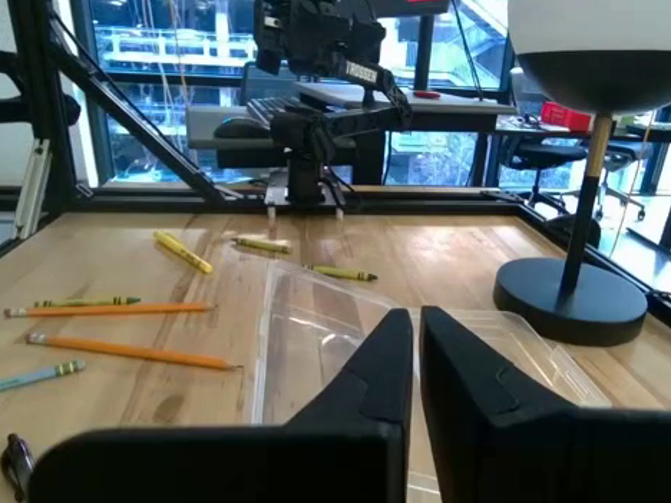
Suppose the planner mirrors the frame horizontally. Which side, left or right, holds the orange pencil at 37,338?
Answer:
Right
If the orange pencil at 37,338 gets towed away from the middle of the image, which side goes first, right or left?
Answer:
Left
